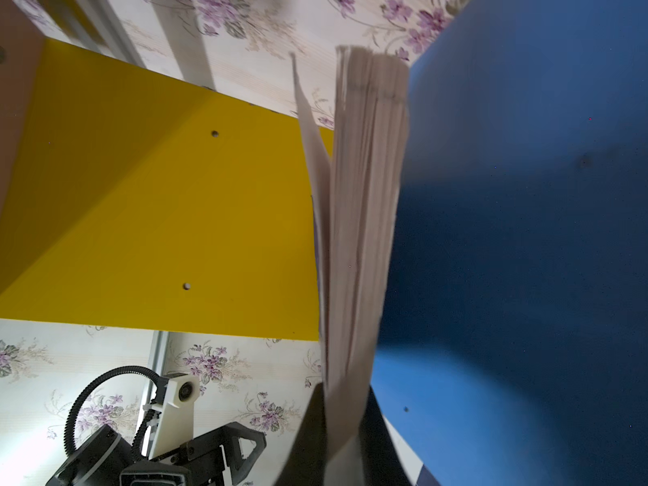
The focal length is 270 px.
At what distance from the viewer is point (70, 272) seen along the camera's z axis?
0.221 metres

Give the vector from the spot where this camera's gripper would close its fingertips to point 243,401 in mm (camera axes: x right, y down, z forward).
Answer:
(-209, 335, 626)

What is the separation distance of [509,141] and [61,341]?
86.3cm

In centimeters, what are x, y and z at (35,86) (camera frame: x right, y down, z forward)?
(-21.7, -11.1, 21.9)

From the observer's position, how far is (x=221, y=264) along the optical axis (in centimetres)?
25.0

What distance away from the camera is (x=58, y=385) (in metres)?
0.628

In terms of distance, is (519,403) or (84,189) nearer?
(519,403)

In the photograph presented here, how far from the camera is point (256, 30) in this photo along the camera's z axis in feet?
0.950

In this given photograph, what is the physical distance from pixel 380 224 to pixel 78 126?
27.1cm

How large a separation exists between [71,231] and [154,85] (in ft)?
0.422

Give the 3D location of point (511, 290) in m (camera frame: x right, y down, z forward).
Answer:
(0.062, 0.015, 0.087)

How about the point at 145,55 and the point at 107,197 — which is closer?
the point at 107,197

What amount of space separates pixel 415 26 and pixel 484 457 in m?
0.276

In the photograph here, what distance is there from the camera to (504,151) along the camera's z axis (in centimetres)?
9.6

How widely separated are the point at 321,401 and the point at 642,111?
4.26 inches

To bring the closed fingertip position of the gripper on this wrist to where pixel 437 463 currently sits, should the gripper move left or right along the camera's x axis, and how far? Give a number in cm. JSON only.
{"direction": "right", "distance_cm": 4.1}

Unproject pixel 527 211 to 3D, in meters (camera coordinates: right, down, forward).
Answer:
(0.066, -0.010, 0.085)

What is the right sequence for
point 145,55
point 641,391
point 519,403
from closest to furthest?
point 641,391 < point 519,403 < point 145,55

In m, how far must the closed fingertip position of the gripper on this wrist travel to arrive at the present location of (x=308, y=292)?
0.178

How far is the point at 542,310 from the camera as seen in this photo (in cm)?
7.6

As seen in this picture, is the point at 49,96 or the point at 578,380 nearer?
the point at 578,380

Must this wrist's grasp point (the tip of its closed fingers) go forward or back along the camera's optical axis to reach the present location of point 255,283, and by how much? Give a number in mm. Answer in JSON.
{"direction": "forward", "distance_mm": 163}

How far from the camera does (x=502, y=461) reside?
0.267 ft

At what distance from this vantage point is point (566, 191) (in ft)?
0.243

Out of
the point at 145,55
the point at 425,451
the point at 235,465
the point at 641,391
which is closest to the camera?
the point at 641,391

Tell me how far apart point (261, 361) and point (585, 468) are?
2.449 feet

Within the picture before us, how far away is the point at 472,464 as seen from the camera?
9.1cm
